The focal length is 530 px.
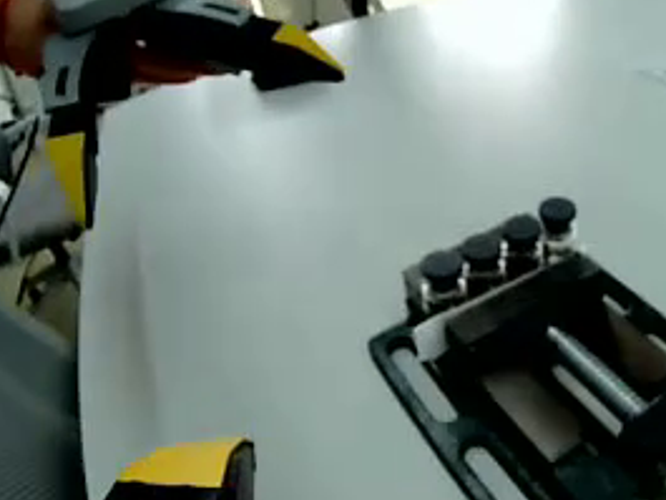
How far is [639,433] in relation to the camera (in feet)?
0.54

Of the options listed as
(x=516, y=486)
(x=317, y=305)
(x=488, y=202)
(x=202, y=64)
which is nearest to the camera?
(x=516, y=486)

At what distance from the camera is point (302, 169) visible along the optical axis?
45.7 centimetres

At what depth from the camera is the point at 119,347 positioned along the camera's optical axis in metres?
0.34

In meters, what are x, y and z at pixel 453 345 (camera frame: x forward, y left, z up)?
(0.230, -0.052, -0.043)

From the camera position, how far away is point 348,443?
0.808ft

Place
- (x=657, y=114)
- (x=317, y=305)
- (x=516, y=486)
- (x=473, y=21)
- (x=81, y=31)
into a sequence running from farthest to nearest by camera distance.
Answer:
1. (x=473, y=21)
2. (x=657, y=114)
3. (x=317, y=305)
4. (x=81, y=31)
5. (x=516, y=486)

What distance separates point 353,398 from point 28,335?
0.23 meters

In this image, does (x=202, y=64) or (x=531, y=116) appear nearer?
(x=202, y=64)

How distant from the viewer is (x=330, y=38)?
75.5cm

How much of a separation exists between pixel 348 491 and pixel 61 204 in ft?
4.47

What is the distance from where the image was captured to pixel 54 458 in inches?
11.05

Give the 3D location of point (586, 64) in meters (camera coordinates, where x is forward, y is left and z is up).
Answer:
(0.512, -0.272, 0.204)

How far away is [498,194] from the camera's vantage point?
366 millimetres

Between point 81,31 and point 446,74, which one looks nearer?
point 81,31

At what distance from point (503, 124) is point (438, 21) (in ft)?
1.19

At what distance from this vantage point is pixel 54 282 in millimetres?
1734

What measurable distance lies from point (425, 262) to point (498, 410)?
74 mm

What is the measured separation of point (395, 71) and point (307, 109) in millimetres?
120

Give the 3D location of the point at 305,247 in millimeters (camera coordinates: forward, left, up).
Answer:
(372, 19, 1)

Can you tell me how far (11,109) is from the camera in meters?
2.95

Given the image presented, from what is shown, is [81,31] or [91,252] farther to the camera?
[91,252]

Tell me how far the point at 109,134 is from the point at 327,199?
1.313 feet
